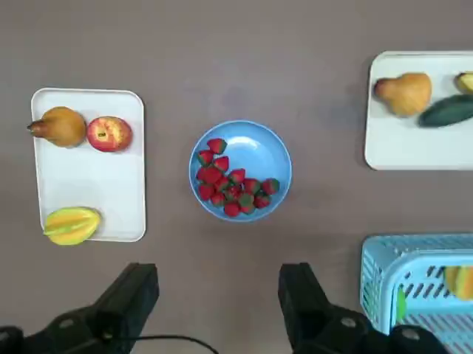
[request] The blue bowl — depth? (Unit: inches) Answer in JSON.
[reply] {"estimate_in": 22.2}
[request] For the log: distance between the blue bowl at (x=255, y=149) and the dark red strawberry at (x=205, y=155)? (Unit: inches) Answer in JSON.
[reply] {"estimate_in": 3.9}
[request] Before the grasp: does the blue bowl fit within a 4.3 in grip aperture? Answer in JSON.
[reply] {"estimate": false}
[request] What's the range from the camera to the dark red strawberry at (x=205, y=155)? (Unit: inches) Answer in JSON.
[reply] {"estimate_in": 21.3}
